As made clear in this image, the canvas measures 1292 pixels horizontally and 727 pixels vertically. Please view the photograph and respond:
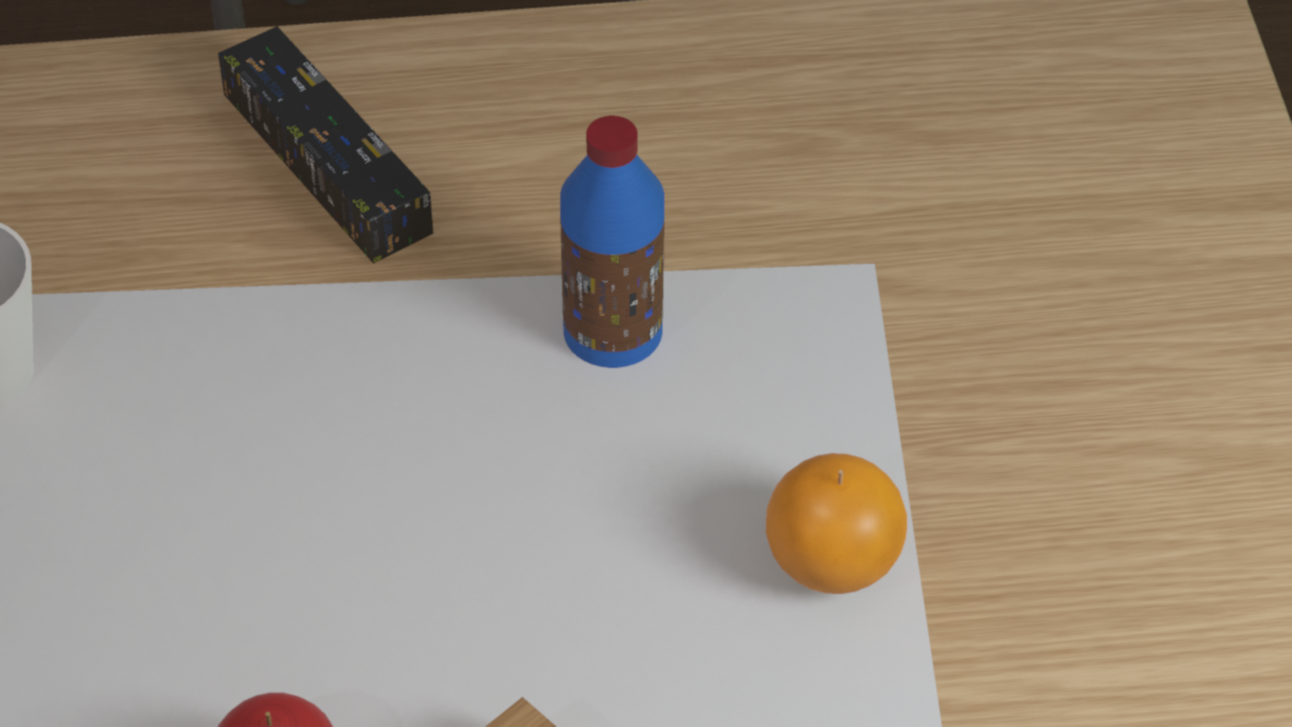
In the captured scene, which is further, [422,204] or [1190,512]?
[422,204]

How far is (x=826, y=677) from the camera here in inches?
63.43

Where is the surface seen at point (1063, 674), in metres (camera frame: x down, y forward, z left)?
(0.176, 1.614, -0.237)

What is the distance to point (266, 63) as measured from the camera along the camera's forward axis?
187.9 centimetres

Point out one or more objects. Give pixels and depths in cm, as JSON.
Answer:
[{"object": "box", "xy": [327, 144], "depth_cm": 183.0}]

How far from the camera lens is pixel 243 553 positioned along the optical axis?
1.666m

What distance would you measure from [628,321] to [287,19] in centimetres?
147.8

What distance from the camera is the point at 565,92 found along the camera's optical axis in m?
1.920

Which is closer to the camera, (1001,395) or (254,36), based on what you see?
(1001,395)

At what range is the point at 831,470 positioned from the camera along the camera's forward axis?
5.297ft

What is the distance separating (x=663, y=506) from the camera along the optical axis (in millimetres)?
1690

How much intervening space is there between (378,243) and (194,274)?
119 millimetres

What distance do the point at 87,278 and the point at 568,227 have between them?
0.334 metres

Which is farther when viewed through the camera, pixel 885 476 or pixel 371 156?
pixel 371 156

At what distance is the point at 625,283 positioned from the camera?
1703 mm

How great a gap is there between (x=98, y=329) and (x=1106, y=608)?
64.3cm

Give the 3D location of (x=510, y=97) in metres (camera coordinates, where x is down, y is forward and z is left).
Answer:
(-0.179, 1.917, 0.091)

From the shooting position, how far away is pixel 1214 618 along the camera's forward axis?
5.381ft
